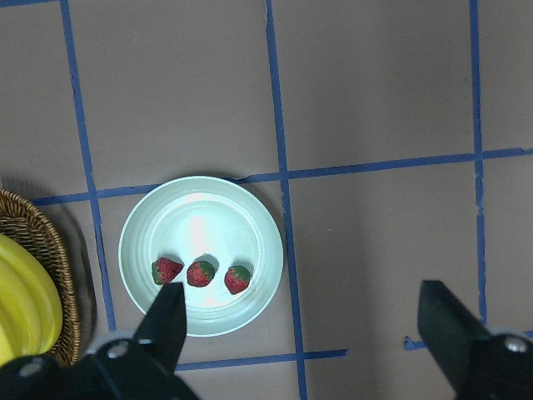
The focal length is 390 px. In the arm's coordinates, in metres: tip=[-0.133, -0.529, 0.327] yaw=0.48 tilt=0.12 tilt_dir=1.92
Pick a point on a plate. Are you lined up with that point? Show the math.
Plate: at (193, 218)
Spot straight below the gripper: (284, 206)
Error right in the image ~ -0.112 m
Error up in the image ~ -0.014 m
Image right, in the arm's axes = (cos(yaw), sin(yaw)) = (cos(0.48), sin(0.48)) = (0.887, 0.462)
Image up, in the arm's axes = (-sin(yaw), cos(yaw)) = (-0.462, 0.887)
Move = error right * image right + error up * image up = -0.112 * (0.887, 0.462) + (-0.014) * (-0.462, 0.887) = (-0.093, -0.064) m
Target = tip + move = (-0.133, -0.529) + (-0.093, -0.064) = (-0.226, -0.593) m
Length of the move = sqrt((-0.093)**2 + (-0.064)**2) = 0.113 m
Lined up (within 0.02 m)? 0.113 >= 0.02, so no
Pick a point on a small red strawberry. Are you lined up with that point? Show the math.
Small red strawberry: at (237, 277)
Spot straight below the gripper: (284, 206)
Error right in the image ~ -0.057 m
Error up in the image ~ -0.081 m
Image right, in the arm's axes = (cos(yaw), sin(yaw)) = (cos(0.48), sin(0.48)) = (0.887, 0.462)
Image up, in the arm's axes = (-sin(yaw), cos(yaw)) = (-0.462, 0.887)
Move = error right * image right + error up * image up = -0.057 * (0.887, 0.462) + (-0.081) * (-0.462, 0.887) = (-0.013, -0.098) m
Target = tip + move = (-0.133, -0.529) + (-0.013, -0.098) = (-0.146, -0.627) m
Length of the move = sqrt((-0.013)**2 + (-0.098)**2) = 0.099 m
Lined up (within 0.02 m)? 0.099 >= 0.02, so no
